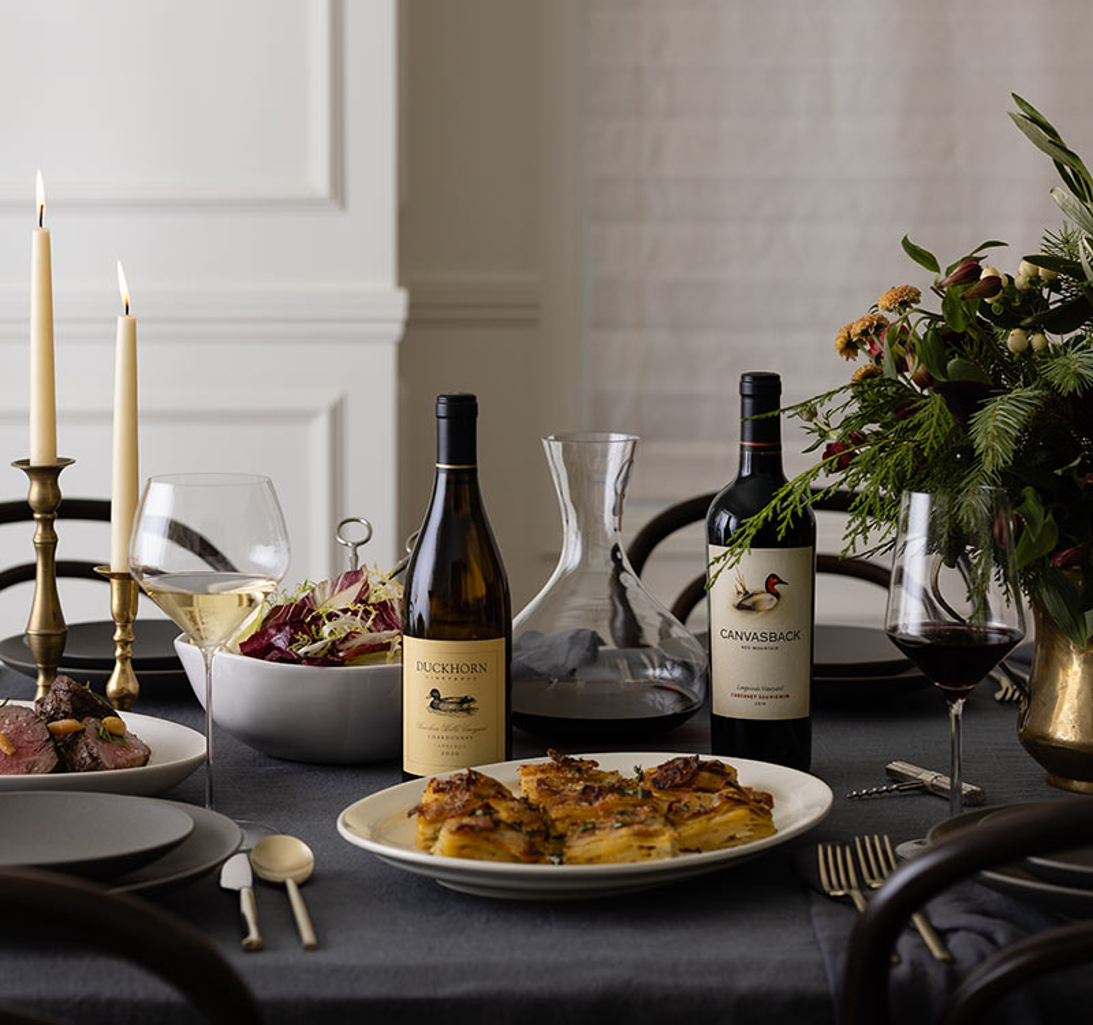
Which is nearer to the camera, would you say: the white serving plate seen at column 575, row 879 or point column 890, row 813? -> white serving plate seen at column 575, row 879
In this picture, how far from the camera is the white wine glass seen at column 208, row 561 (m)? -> 1.59
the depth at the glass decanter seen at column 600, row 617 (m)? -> 1.79
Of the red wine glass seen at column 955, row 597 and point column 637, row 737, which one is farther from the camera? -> point column 637, row 737
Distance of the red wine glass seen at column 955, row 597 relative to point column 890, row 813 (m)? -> 0.18
